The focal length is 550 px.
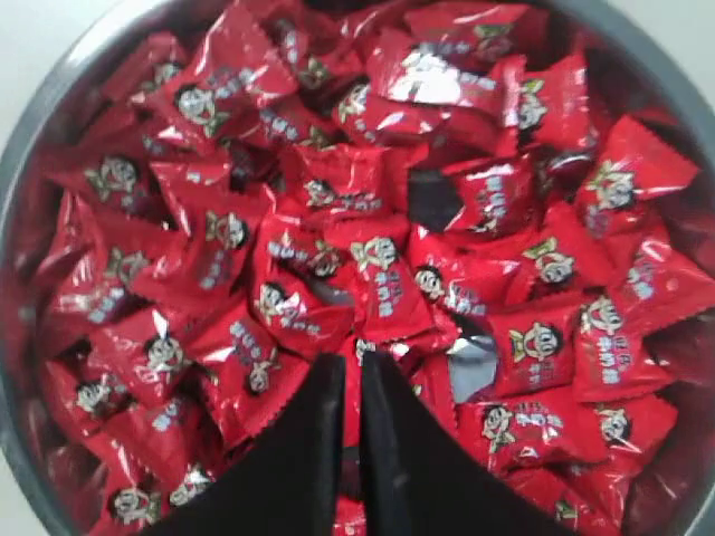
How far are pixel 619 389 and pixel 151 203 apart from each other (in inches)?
6.25

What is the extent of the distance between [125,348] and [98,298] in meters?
0.018

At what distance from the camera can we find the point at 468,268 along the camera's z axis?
0.175 meters

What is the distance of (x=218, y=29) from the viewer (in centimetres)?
16.4

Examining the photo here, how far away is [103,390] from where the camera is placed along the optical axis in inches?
7.36

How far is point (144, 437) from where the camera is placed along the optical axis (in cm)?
16.6

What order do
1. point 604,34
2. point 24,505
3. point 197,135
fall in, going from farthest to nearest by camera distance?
point 24,505 > point 197,135 > point 604,34

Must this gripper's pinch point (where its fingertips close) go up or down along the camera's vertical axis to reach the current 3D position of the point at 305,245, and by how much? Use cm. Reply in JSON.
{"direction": "up", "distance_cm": 3.2}

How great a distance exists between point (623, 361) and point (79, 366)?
178mm

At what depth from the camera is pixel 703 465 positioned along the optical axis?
15.6 cm

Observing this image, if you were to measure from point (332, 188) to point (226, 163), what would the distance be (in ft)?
0.113

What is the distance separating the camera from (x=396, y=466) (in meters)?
0.076

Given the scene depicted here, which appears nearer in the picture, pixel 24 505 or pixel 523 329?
pixel 523 329

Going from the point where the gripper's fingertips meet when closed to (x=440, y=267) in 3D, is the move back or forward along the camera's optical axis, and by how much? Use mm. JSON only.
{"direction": "forward", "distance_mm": 57}

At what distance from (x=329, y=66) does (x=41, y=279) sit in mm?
115

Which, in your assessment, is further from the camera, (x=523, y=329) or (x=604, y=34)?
(x=523, y=329)

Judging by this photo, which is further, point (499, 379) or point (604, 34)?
point (499, 379)

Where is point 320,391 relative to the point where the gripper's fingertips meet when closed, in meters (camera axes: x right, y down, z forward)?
(-0.006, -0.006, -0.024)

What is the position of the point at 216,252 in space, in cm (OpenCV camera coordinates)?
(-4.4, 0.3, 17.6)

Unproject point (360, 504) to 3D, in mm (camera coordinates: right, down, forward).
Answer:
(2, 88, 188)

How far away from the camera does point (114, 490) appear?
177mm

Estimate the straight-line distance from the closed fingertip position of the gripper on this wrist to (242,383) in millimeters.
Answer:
70

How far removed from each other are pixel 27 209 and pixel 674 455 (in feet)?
0.698

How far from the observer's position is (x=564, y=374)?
180 millimetres

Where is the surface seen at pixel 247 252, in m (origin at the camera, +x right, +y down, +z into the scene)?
(-0.037, 0.003, 0.186)

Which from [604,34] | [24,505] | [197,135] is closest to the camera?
[604,34]

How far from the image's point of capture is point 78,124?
177mm
